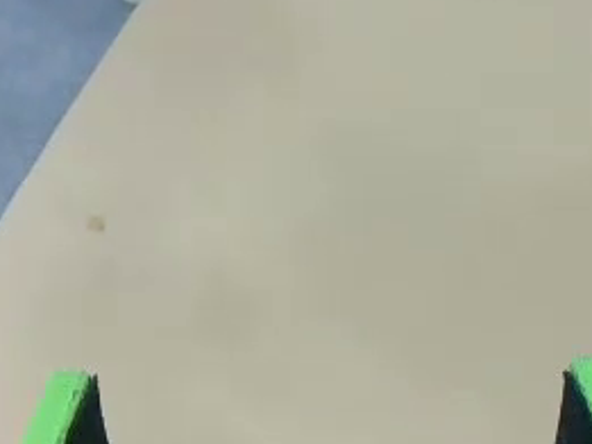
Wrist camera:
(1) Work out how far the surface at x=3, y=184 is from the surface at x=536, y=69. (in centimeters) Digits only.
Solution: 143.9
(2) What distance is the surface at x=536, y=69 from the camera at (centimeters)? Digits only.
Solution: 77.2
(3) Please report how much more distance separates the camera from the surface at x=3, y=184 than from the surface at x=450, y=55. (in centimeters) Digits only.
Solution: 107.8
